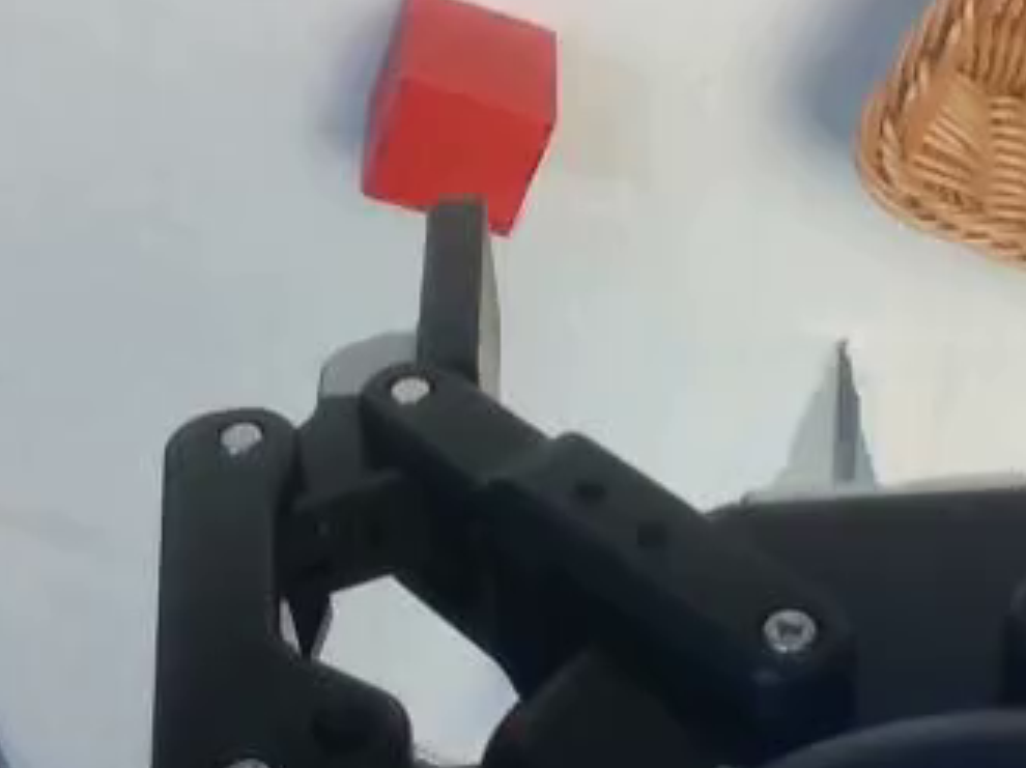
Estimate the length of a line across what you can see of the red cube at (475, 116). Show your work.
Physical span: about 5.4 cm
Edges: (377, 86), (546, 139)
Span in the image = sqrt((546 - 377)^2 + (139 - 86)^2) = 177 px
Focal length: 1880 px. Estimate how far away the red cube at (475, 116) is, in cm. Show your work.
Distance from the camera = focal length * physical span / span in the image = 1880 * 5.4 / 177 = 57.4 cm
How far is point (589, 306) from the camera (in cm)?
69.1
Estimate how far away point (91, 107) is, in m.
0.63
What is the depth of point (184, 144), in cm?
63.8
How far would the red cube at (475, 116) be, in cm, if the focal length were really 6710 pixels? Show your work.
Distance from the camera = focal length * physical span / span in the image = 6710 * 5.4 / 177 = 204.7 cm
